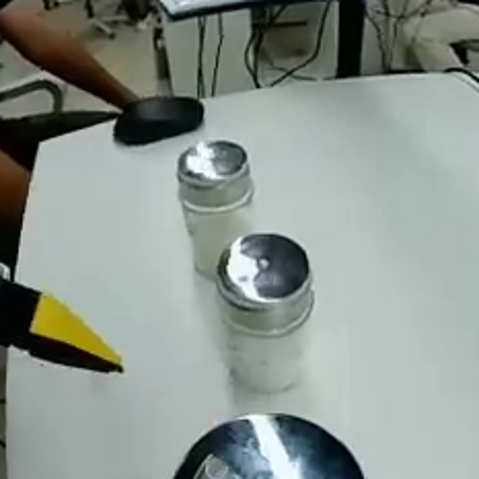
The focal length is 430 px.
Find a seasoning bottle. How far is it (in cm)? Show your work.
Location: (216, 190)
Endpoints: (183, 212), (248, 204)
Size in the image = √((248 − 183)² + (212 − 204)²) = 65 px
Actual size ≈ 4.0 cm
Distance from the camera = focal length × actual size / size in the image = 430 × 4.0 / 65 = 26.5 cm
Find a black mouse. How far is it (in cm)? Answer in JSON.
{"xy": [157, 118], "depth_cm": 42.2}
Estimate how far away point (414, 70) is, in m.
1.69
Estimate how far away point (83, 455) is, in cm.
22.8
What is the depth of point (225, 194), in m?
0.25
